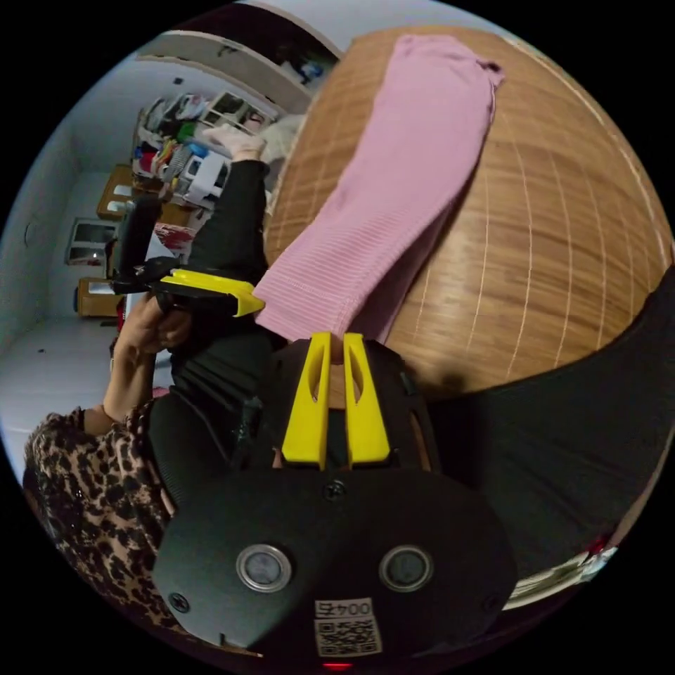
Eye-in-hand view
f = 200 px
[request] Depth to the spot at (478, 255), please. (in mm)
[reply] 210mm
[request] How much extra distance from the camera does the spot at (281, 239) have compared with the spot at (402, 479), in mm?
[reply] 350mm
[request] How long would a straight line from the spot at (293, 496) to the spot at (402, 479) be, in mm?
[reply] 32mm
[request] what is distance of the spot at (432, 275) to the camera
(in mm)
[reply] 248mm
[request] Estimate the real-world distance between the spot at (281, 239) and the spot at (432, 275). (in mm)
[reply] 331mm
[request] Is the spot at (474, 252) further back in the scene than the spot at (293, 496)? Return a boolean.
[reply] True
